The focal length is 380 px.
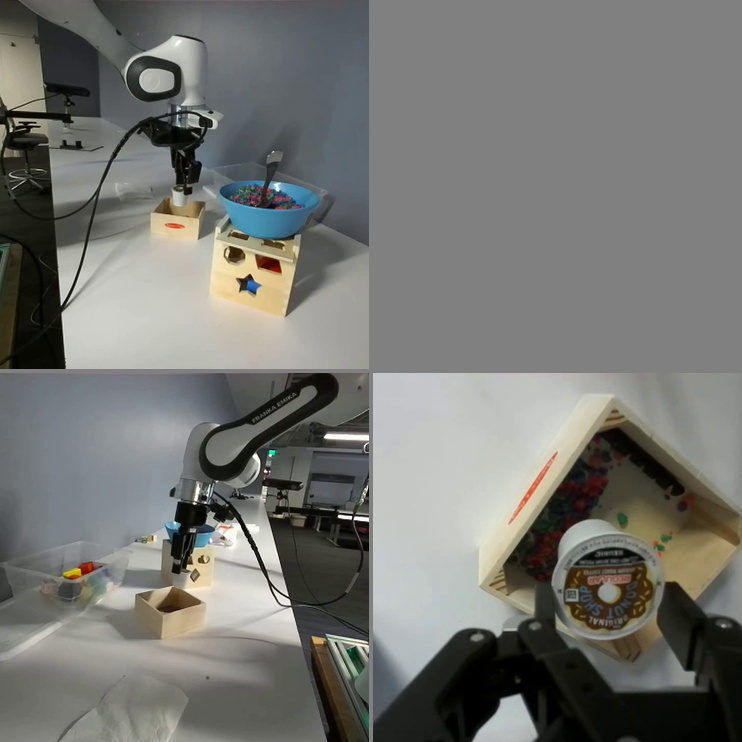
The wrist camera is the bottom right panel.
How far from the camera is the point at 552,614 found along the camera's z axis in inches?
5.27

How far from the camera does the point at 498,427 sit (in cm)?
25.2

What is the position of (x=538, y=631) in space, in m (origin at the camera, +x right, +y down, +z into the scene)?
(-0.006, 0.024, 0.121)

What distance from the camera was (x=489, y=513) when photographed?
0.901ft

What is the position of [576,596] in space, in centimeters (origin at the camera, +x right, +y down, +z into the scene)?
(0.9, 1.8, 17.6)

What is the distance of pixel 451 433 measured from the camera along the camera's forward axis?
248mm

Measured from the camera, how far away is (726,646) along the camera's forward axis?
4.26 inches

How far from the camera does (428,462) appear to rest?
253mm

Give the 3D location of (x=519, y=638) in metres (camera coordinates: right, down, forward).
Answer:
(-0.012, 0.026, 0.120)

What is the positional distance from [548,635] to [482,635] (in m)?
0.021

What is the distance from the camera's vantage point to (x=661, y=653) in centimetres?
35.5

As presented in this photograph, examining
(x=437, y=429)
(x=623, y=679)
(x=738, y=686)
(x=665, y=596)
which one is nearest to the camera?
(x=738, y=686)

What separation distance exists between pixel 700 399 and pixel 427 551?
8.82 inches

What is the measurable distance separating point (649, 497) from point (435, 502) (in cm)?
15.8

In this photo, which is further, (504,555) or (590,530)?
(504,555)

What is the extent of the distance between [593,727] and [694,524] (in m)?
0.249

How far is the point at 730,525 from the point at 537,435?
0.468 ft

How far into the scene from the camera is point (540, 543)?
0.288m

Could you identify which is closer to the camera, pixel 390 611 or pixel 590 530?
pixel 590 530

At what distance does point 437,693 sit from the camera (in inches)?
3.57

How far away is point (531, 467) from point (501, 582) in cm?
8.9

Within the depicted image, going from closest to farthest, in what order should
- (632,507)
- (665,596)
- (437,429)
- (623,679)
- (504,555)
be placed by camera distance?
1. (665,596)
2. (504,555)
3. (437,429)
4. (632,507)
5. (623,679)

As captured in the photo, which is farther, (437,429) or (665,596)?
(437,429)
